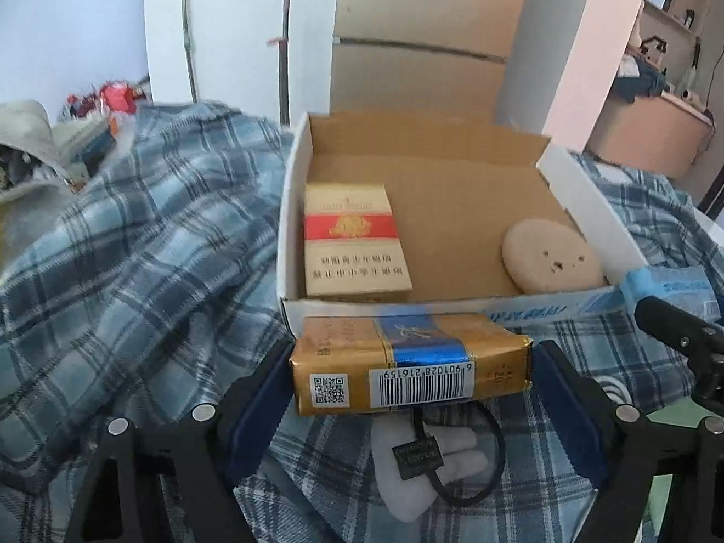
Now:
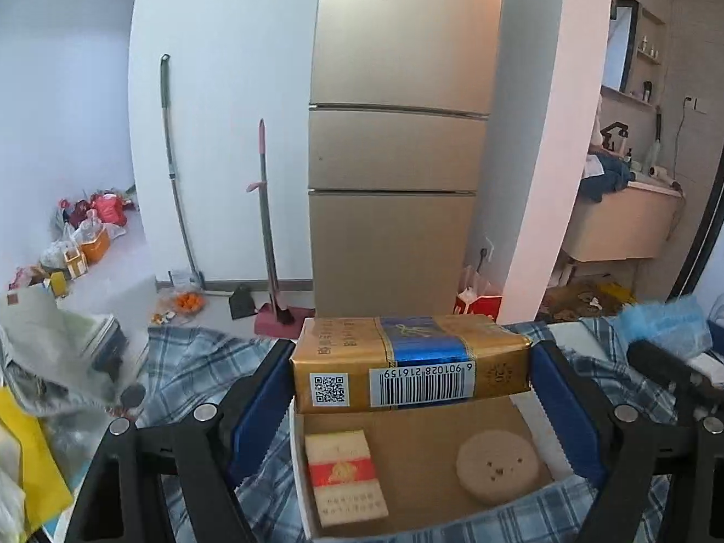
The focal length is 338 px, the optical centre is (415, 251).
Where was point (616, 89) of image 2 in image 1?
[659, 6]
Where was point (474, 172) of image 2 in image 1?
[508, 40]
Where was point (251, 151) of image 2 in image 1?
[272, 17]
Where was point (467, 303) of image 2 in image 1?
hidden
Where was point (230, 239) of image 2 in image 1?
[243, 108]
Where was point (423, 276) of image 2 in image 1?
hidden
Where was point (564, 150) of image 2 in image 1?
[601, 42]
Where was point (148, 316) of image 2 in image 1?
hidden
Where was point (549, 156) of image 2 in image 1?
[585, 44]
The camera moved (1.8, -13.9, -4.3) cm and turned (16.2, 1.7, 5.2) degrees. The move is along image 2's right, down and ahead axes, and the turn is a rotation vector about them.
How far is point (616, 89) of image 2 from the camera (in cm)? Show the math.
In image 1: (659, 6)
Lens distortion: too large to triangulate
Depth by eye ≈ 142.6 cm
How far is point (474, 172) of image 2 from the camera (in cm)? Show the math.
In image 1: (508, 40)
Lens distortion: too large to triangulate
Depth by eye ≈ 101.1 cm
